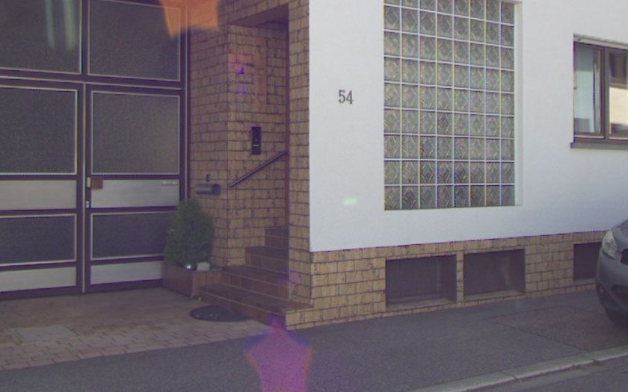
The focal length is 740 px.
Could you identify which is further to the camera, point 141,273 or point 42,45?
point 141,273

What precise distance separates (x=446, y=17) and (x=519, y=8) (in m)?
1.09

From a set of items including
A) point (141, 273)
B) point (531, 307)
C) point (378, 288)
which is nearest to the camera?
point (378, 288)

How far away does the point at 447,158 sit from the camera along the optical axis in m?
8.10

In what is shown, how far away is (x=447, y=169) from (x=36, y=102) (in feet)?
14.8

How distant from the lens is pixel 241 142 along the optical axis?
8195 mm

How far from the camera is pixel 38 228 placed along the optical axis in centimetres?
793

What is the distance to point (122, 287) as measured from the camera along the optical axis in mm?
8358

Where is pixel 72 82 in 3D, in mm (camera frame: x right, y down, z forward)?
(-2685, -1212, 7949)

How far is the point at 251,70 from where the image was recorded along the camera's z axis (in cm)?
823

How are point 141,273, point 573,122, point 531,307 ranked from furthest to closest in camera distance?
1. point 573,122
2. point 141,273
3. point 531,307

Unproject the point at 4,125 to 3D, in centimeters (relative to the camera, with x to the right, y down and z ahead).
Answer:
(-327, -71, 753)

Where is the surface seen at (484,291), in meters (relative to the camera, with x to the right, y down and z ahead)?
(1.88, 1.01, 8.38)

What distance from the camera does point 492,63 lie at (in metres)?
8.46

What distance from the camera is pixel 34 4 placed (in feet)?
25.8

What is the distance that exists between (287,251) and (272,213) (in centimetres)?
148

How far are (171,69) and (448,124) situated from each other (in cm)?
328

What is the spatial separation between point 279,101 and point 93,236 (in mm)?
2582

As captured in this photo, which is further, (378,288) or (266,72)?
(266,72)

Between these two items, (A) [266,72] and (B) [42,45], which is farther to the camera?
(A) [266,72]

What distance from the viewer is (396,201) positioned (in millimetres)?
7633

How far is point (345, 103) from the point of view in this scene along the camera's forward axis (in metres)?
7.09

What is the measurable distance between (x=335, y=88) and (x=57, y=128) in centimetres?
315
